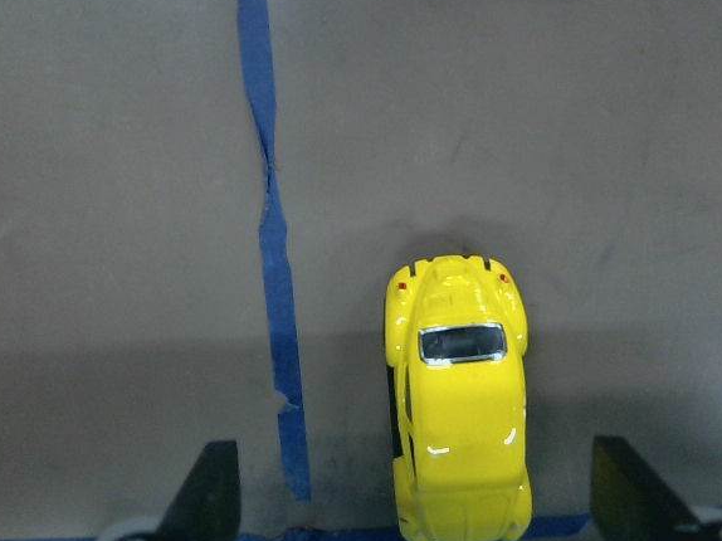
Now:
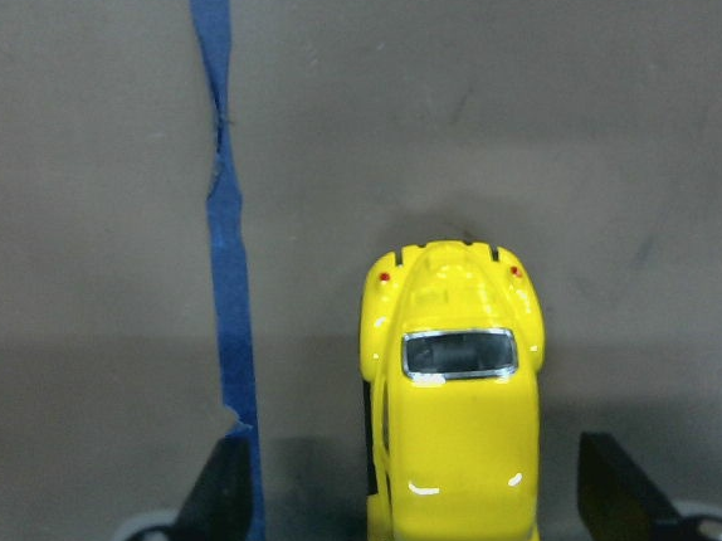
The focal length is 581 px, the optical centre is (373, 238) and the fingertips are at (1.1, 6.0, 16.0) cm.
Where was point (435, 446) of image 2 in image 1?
[446, 414]
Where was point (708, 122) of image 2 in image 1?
[650, 155]
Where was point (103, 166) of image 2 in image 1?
[177, 206]
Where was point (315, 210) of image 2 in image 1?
[345, 234]
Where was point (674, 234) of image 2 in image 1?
[628, 243]
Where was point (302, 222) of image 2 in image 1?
[335, 243]
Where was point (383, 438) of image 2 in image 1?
[406, 409]
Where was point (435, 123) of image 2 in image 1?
[437, 164]
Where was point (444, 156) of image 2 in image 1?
[445, 189]
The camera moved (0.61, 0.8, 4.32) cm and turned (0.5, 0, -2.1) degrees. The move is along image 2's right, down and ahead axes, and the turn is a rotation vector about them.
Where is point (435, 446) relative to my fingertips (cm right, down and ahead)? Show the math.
In image 1: (446, 414)
Lens distortion: small
With the camera's turn undone = (446, 414) rotated by (-0.5, 0, 2.1) degrees = (440, 422)
Shift in y = 422 - 446 = -24 px
Pixels from centre = 422 - 238 = 184 px
Depth = (focal length · move down - pixels from centre · move ahead) / shift = (581 · 0.8 - 184 · 4.32) / (-24) = (464.8 - 794.88) / (-24) = -330.08 / (-24) = 13.8 cm
Right of the camera = (x - centre x) · depth / focal length = (435 - 373) · 13.8 / 581 = 1.5 cm
Down from the camera = (y - centre y) · depth / focal length = (446 - 238) · 13.8 / 581 = 4.9 cm
Offset = (right, down, depth) - fingertips = (1.5, 4.9, 13.8) - (1.1, 6.0, 16.0) = (0.4, -1.1, -2.2) cm
If I closed now, would that point be between the fingertips? maybe
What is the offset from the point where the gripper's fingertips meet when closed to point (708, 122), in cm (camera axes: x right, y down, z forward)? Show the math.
In image 1: (650, 155)
Lens distortion: small
With the camera's turn undone = (650, 155) rotated by (-0.5, 0, 2.1) degrees = (652, 170)
Shift in x = 652 - 708 = -56 px
Pixels from centre = 652 - 373 = 279 px
Depth = (focal length · move right - pixels from centre · move ahead) / shift = (581 · 0.61 - 279 · 4.32) / (-56) = (354.41 - 1205.28) / (-56) = -850.87 / (-56) = 15.2 cm
Right of the camera = (x - centre x) · depth / focal length = (708 - 373) · 15.2 / 581 = 8.8 cm
Down from the camera = (y - centre y) · depth / focal length = (122 - 238) · 15.2 / 581 = -3.0 cm
Offset = (right, down, depth) - fingertips = (8.8, -3.0, 15.2) - (1.1, 6.0, 16.0) = (7.7, -9.0, -0.8) cm
If I closed now, would that point be between the fingertips? no
